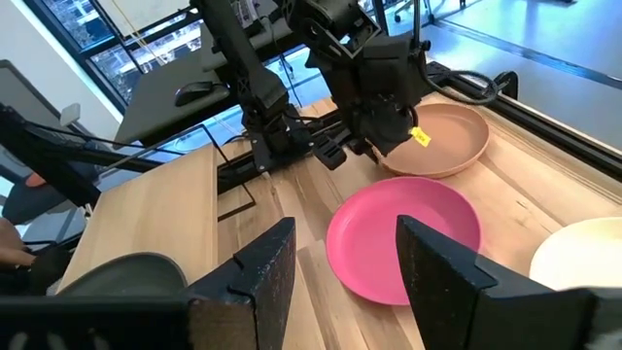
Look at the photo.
Prompt: What distance separates pixel (362, 178) from the camera? Answer in mm.
Response: 541 millimetres

Prompt: Compute the depth of the tan plate seen at (442, 141) in camera coordinates. Answer in mm. If something is missing from the image, reply "missing".
Response: 542 millimetres

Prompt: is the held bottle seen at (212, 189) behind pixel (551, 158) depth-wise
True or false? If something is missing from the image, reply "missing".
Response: missing

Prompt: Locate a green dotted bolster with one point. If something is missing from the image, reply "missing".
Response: missing

Prompt: Could you check which is nearer to the camera, pixel (384, 297) or pixel (576, 302)?
Response: pixel (576, 302)

